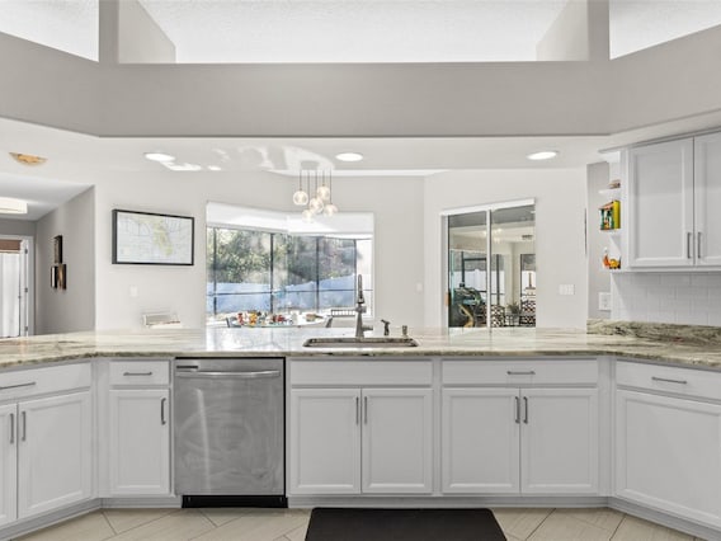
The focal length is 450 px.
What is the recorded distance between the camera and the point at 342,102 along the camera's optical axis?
2.60 metres

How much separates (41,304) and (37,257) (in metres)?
1.03

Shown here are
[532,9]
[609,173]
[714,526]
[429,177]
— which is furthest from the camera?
[429,177]

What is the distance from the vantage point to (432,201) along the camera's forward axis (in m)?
6.95

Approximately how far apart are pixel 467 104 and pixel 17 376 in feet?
9.04

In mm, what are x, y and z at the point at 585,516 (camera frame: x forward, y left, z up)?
(2433, -1219, -1328)

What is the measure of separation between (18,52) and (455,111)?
236 centimetres

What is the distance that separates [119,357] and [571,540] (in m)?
2.53

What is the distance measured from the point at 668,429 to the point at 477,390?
94 centimetres

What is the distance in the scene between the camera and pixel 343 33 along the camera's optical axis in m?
2.91

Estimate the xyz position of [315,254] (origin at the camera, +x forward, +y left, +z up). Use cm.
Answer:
(756, 75, 27)

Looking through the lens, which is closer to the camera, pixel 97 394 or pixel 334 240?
pixel 97 394

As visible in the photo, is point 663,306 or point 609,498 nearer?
point 609,498

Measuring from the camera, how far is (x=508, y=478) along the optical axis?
2.47 m

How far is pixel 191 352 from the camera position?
2.49m

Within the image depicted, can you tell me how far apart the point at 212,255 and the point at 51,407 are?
436 cm

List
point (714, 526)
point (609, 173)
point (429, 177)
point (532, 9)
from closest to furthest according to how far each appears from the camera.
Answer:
point (714, 526) → point (532, 9) → point (609, 173) → point (429, 177)

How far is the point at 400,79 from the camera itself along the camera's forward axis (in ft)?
8.52

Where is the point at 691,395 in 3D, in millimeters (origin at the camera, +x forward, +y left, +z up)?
(2206, -1624, -614)

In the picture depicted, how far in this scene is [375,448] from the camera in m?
2.48

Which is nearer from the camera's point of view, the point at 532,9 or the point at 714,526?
the point at 714,526

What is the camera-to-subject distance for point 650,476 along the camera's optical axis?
2333mm

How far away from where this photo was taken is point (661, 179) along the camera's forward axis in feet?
8.82
